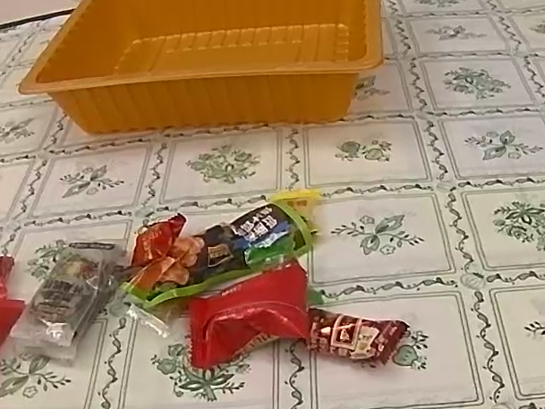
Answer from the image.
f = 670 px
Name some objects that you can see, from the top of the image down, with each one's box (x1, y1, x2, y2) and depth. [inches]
green snack bag: [125, 195, 313, 309]; 15.3 in
red snack package: [130, 214, 186, 268]; 15.2 in
clear plastic snack package: [12, 243, 126, 362]; 14.4 in
red snack package: [188, 260, 310, 370]; 12.9 in
red snack package: [308, 308, 408, 364]; 13.1 in

